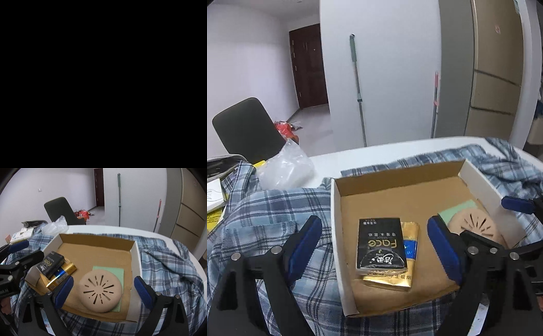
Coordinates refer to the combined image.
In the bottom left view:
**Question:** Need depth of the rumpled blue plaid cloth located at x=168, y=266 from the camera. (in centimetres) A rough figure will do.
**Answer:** 17

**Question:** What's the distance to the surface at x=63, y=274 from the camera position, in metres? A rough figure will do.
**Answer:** 0.16

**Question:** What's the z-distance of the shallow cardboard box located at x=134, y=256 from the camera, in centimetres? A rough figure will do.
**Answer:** 18

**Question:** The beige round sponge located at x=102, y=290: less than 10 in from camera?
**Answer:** Yes.

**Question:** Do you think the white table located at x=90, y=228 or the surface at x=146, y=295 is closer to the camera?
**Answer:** surface at x=146, y=295

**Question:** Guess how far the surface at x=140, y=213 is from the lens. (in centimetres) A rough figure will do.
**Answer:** 101

